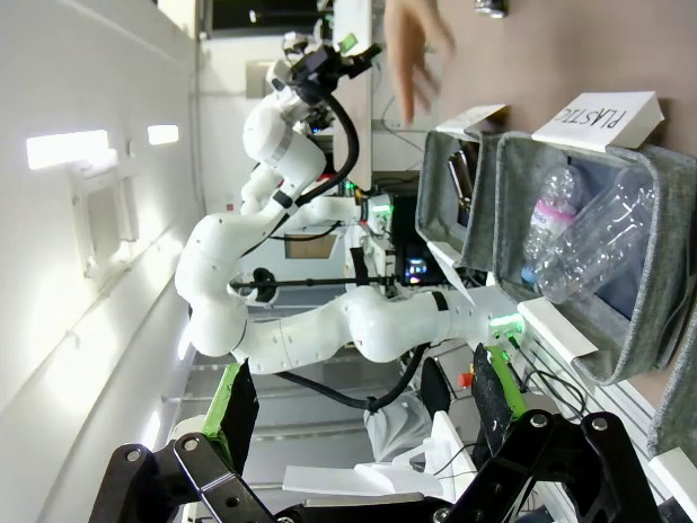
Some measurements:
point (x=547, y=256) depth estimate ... 50 cm.
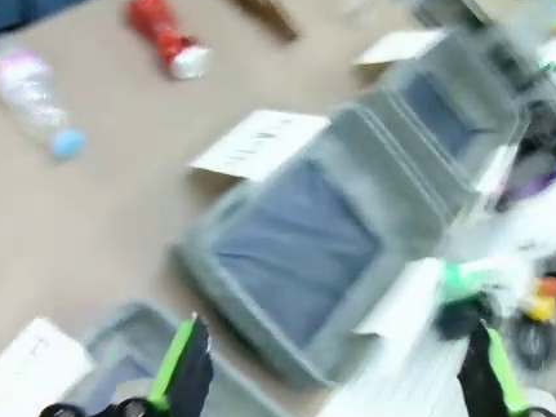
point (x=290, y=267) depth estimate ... 56 cm.
